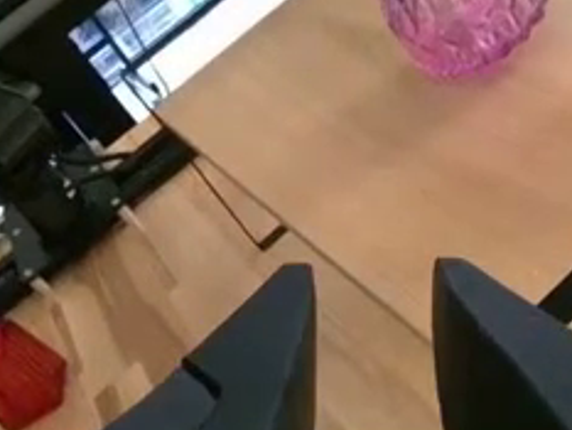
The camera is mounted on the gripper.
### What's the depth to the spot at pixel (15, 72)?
about 111.6 cm

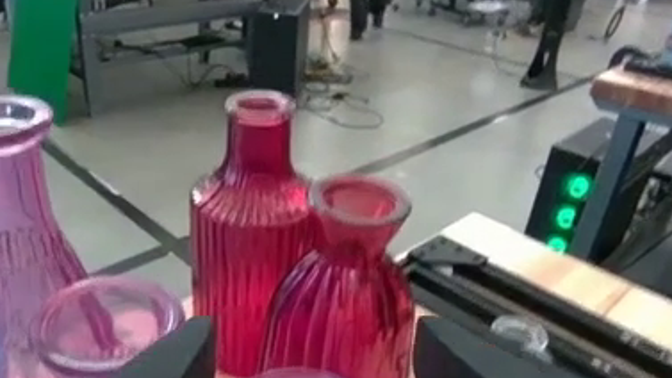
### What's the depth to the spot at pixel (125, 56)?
about 346.0 cm

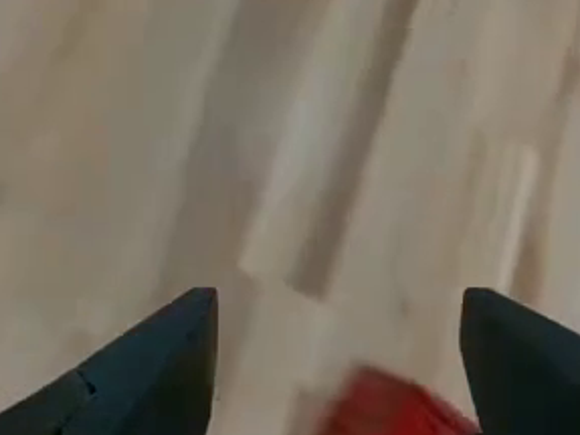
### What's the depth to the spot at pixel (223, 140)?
about 31.1 cm

